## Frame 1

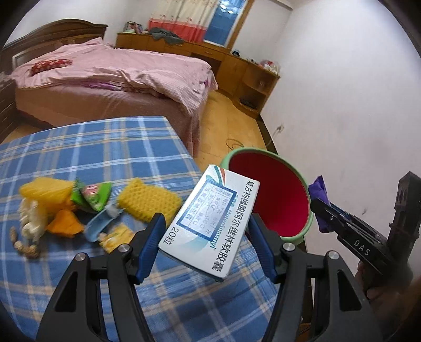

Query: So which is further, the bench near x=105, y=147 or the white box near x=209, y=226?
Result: The bench.
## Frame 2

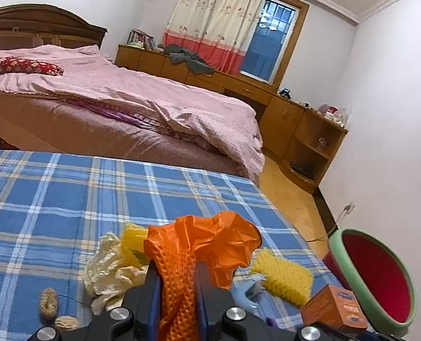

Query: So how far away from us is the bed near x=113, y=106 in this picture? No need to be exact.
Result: 927 mm.
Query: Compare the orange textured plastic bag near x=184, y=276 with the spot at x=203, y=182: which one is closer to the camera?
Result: The orange textured plastic bag near x=184, y=276.
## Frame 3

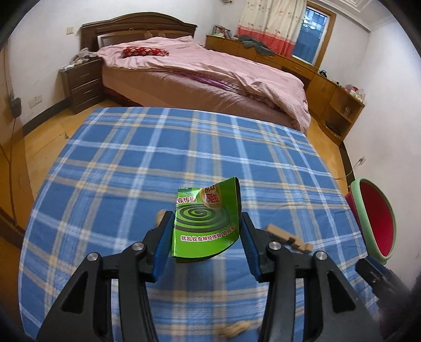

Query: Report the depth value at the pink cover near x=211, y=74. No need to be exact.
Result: 816 mm.
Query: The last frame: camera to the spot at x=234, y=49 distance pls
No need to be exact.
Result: 2479 mm.
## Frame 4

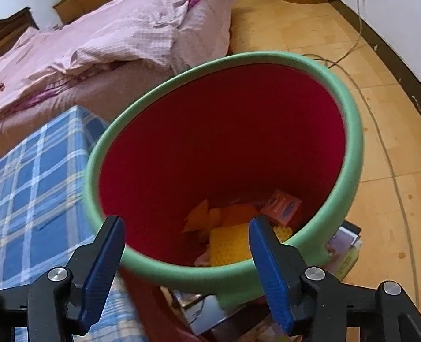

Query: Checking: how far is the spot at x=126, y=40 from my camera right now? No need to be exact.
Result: 705 mm.
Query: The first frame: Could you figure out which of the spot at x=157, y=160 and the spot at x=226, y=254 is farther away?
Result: The spot at x=157, y=160.
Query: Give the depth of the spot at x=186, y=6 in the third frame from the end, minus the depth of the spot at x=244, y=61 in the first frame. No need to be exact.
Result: 830 mm.
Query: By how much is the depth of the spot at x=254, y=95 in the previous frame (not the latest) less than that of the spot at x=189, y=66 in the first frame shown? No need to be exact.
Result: 513 mm.
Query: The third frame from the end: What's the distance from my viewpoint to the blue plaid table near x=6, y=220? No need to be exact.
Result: 177 mm.
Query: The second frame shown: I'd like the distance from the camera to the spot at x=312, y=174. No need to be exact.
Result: 2683 mm.
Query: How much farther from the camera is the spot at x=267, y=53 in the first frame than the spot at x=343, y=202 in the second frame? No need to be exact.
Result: 638 mm.
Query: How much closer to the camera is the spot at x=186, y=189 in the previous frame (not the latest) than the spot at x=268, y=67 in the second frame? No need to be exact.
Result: 3205 mm.
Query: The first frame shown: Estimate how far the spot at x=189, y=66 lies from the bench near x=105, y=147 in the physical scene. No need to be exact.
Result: 1389 mm.
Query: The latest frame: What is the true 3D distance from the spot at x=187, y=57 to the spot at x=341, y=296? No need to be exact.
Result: 811 mm.
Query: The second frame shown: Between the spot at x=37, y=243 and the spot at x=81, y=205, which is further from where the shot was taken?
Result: The spot at x=81, y=205.
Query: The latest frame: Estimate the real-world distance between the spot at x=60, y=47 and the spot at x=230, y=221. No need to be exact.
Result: 1438 mm.
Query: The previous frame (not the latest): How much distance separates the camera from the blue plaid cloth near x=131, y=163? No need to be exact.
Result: 215 mm.
